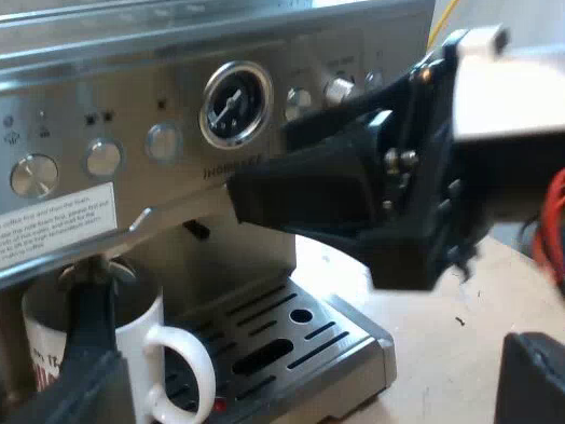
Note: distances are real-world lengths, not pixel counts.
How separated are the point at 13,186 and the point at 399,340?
0.423 m

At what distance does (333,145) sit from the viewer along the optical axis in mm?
242

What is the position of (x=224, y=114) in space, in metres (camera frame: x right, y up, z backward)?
(-0.028, 0.048, -0.325)

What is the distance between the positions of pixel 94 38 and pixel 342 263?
1.567 feet

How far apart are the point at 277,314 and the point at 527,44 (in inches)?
39.89

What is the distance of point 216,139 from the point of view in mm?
324

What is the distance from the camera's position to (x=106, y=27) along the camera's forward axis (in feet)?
0.886

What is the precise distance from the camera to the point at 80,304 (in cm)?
31.3

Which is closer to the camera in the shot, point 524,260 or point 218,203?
point 218,203

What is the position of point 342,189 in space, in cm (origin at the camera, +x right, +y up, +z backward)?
(2.2, 0.8, -24.4)

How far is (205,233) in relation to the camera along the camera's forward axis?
16.09 inches

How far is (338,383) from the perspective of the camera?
1.590 feet

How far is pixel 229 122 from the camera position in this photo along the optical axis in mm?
328

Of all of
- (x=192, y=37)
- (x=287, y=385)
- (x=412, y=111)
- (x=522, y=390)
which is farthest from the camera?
(x=287, y=385)

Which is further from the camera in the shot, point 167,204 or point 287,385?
point 287,385

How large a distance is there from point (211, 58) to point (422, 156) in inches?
5.07

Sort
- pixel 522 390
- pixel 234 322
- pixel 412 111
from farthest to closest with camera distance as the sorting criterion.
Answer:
pixel 234 322 > pixel 412 111 > pixel 522 390

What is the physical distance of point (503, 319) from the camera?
25.27 inches

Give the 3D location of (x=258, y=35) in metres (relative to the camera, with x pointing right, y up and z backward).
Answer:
(-0.011, 0.084, -0.316)

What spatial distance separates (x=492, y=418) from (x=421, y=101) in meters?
0.378

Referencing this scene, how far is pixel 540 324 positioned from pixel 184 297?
1.175 ft

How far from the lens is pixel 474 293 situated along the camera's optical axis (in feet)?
2.218
